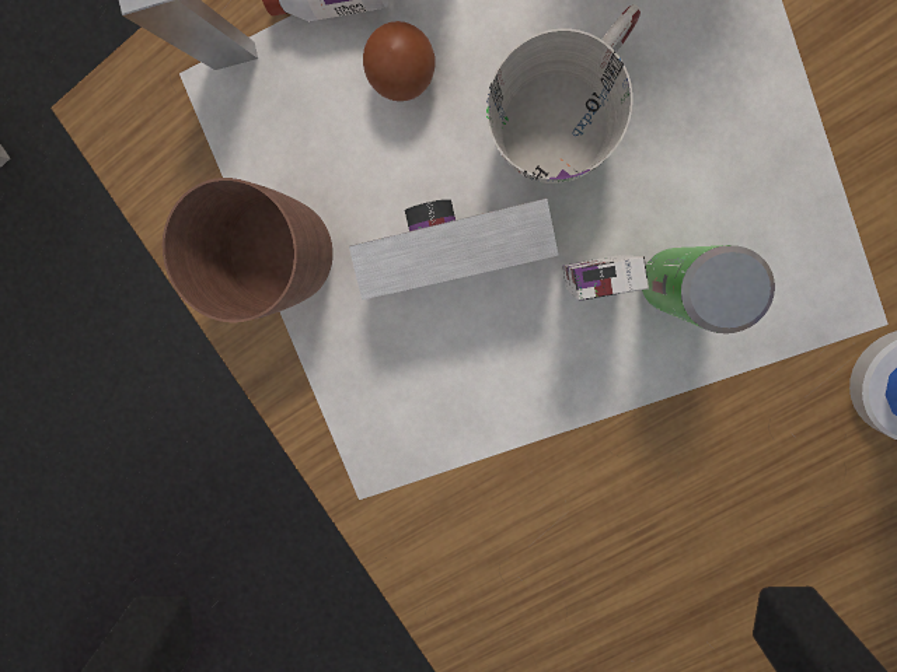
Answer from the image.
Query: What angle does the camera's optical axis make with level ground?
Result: 79°
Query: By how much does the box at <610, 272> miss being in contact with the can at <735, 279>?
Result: 17 mm
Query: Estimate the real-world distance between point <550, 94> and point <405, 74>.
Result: 117 mm
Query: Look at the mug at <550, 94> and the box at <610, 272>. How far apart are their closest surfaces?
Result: 61 mm
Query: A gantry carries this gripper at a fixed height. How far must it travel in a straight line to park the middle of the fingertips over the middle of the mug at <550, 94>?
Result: 167 mm
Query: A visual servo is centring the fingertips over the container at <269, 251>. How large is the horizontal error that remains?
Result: 222 mm
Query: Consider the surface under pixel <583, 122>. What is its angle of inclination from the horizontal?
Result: 0°
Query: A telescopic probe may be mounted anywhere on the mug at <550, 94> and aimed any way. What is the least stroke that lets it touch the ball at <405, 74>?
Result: 57 mm
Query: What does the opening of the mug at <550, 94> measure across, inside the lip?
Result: 96 mm
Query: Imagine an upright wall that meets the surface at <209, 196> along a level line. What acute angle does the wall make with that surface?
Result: 2°
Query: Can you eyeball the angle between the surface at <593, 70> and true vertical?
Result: 7°
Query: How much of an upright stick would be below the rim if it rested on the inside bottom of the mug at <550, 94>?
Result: 71 mm
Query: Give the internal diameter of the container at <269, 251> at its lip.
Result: 102 mm
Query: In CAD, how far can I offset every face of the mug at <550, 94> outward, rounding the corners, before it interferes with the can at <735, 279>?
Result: 82 mm
